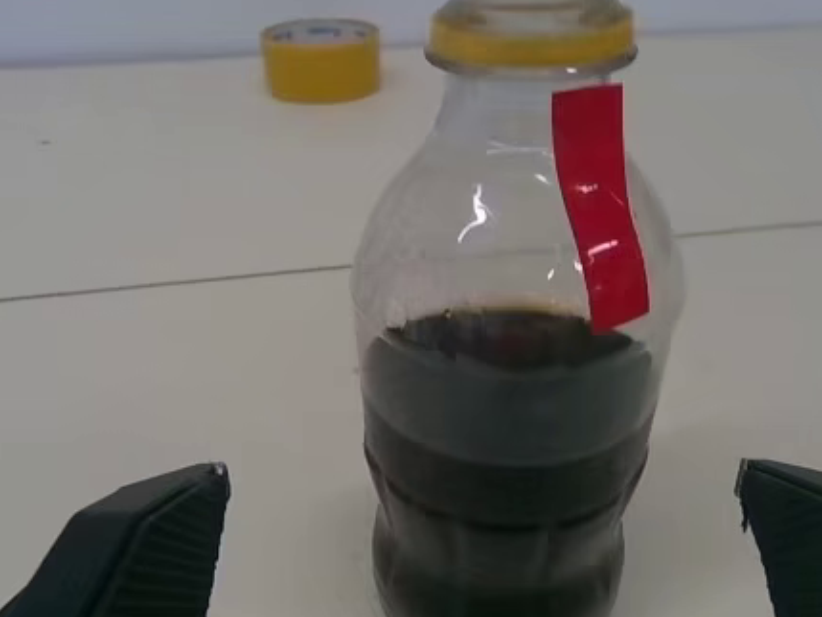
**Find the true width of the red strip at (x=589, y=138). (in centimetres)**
approx. 1 centimetre

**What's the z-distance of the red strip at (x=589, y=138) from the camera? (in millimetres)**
approx. 117 millimetres

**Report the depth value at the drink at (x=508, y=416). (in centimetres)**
approx. 13 centimetres

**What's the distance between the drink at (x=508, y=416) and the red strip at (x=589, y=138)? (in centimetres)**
approx. 5 centimetres

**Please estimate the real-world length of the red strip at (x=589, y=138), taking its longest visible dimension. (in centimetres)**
approx. 4 centimetres

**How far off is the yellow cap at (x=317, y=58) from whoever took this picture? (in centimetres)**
approx. 51 centimetres

